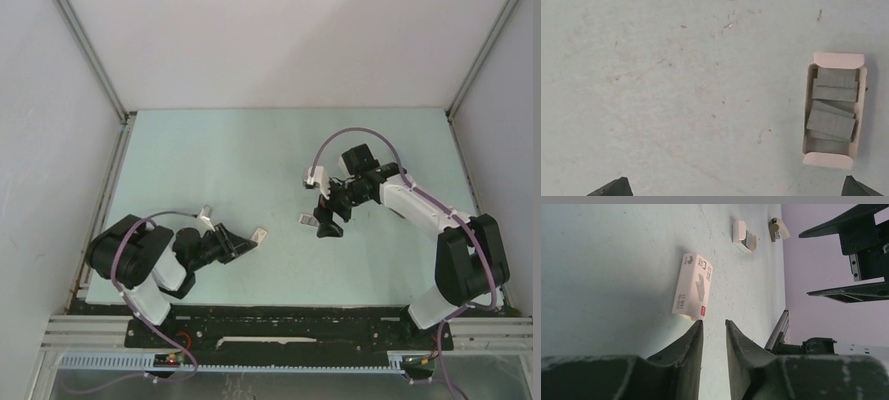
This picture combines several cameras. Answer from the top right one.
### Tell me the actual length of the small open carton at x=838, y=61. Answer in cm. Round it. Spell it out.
Six centimetres.

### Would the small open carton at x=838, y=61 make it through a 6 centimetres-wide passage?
Yes.

